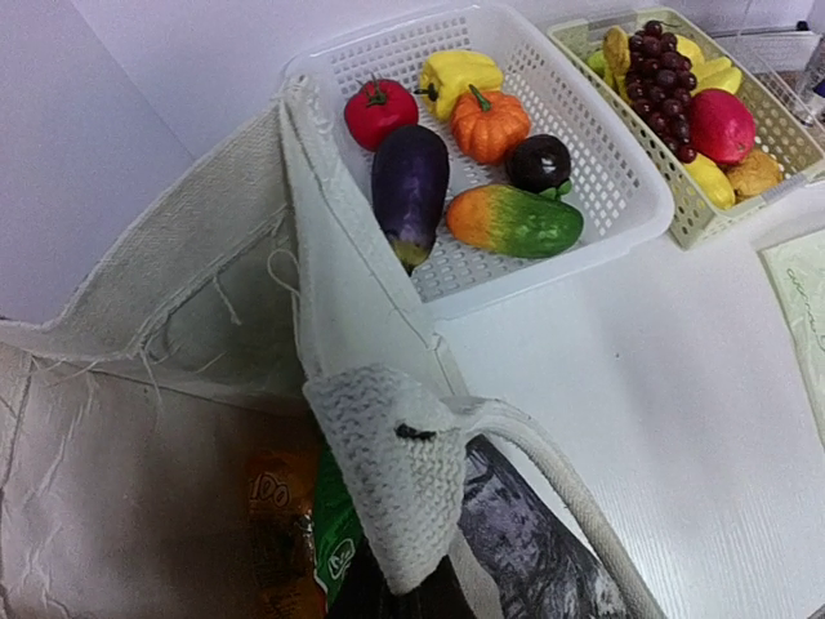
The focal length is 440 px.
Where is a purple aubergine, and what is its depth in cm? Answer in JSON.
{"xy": [410, 164], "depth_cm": 37.4}
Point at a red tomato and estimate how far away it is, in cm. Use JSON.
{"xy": [382, 106], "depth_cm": 41.8}
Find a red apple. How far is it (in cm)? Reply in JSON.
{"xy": [723, 128], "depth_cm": 31.9}
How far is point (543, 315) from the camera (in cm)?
37.8
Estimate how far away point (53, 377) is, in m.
0.154
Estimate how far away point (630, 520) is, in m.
0.295
